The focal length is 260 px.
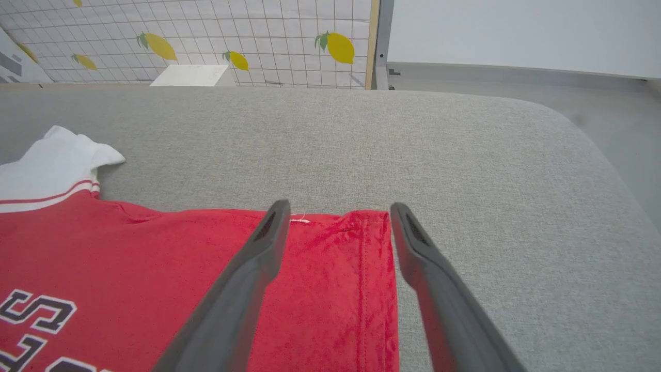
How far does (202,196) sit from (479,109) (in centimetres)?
34.8

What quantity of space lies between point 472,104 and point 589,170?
15.0 centimetres

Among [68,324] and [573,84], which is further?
[573,84]

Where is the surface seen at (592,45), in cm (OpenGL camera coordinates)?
(90.3, 48.8, -82.8)

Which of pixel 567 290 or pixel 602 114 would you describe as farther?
pixel 602 114

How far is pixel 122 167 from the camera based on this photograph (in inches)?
10.31

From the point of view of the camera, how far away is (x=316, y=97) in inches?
13.83

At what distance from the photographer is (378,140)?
285 mm

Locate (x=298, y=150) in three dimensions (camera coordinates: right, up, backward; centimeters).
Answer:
(-3.4, 3.8, -27.4)

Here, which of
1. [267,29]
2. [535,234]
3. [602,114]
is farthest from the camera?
[602,114]

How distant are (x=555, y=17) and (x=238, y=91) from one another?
1039 mm

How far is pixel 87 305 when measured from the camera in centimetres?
17.8

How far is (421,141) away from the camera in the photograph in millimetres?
285

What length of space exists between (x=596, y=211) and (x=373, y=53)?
700 millimetres

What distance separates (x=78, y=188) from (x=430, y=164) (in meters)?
0.35

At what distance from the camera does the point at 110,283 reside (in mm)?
186

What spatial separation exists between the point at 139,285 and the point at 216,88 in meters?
0.29

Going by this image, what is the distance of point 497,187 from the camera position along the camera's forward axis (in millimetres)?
244

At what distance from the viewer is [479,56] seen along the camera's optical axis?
912 millimetres

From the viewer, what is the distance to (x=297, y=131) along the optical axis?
296 millimetres

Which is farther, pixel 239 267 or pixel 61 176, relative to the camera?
pixel 61 176

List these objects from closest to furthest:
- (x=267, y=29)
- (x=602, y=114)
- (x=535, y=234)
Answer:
(x=535, y=234), (x=267, y=29), (x=602, y=114)

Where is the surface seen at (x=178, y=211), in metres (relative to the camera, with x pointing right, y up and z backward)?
(-0.136, -0.023, -0.226)
